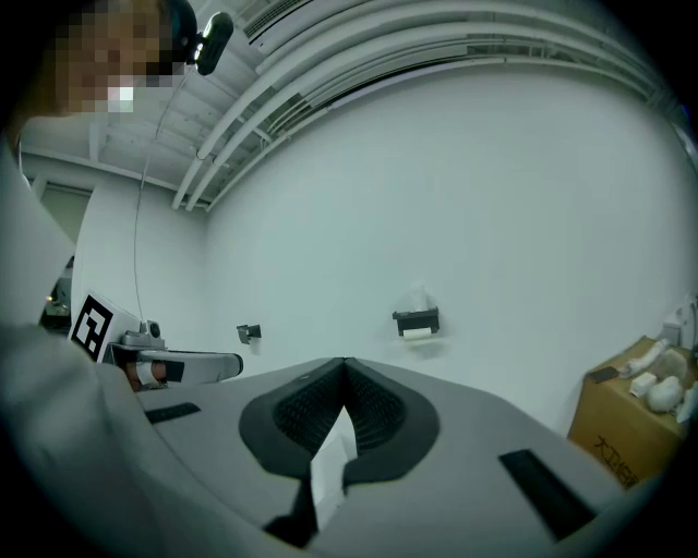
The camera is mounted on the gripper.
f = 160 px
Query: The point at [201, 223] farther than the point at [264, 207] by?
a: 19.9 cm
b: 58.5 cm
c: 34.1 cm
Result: b
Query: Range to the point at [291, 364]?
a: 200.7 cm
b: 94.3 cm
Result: b
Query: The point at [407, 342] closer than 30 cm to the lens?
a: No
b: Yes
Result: a
